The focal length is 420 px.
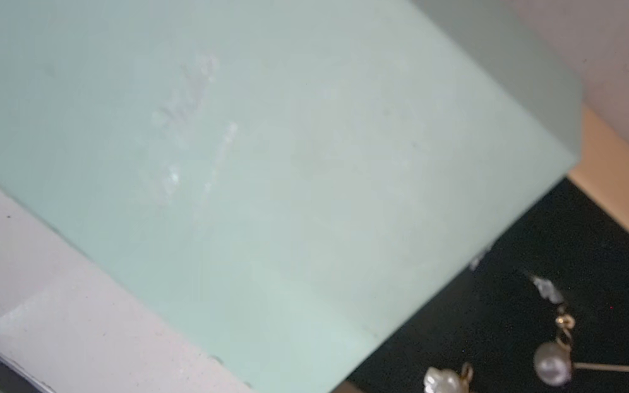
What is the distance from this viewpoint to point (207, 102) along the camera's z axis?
69 millimetres

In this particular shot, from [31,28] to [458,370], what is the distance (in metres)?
0.12

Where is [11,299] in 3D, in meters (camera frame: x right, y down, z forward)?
(-0.139, 0.045, 0.237)

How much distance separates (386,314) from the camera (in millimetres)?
75

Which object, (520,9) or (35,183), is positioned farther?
(35,183)

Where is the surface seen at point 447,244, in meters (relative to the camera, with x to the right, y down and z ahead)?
(0.021, 0.007, 0.063)

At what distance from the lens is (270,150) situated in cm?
6.8

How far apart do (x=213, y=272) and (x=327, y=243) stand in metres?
0.03

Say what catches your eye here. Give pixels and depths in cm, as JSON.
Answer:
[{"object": "white earring", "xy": [443, 390], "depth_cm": 10.7}, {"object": "pearl earring", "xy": [552, 364], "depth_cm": 9.3}, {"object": "mint box", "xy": [211, 91], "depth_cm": 6.7}]

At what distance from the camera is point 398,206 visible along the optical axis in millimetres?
63

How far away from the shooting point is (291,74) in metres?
0.06

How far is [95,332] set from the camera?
21.6 cm

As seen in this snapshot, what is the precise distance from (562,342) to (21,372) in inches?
11.67

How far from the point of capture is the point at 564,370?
9.3 cm

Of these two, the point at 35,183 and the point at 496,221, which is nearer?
the point at 496,221

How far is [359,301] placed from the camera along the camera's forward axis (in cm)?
7.6

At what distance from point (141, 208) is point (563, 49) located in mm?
82

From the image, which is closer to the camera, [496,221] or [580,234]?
[496,221]
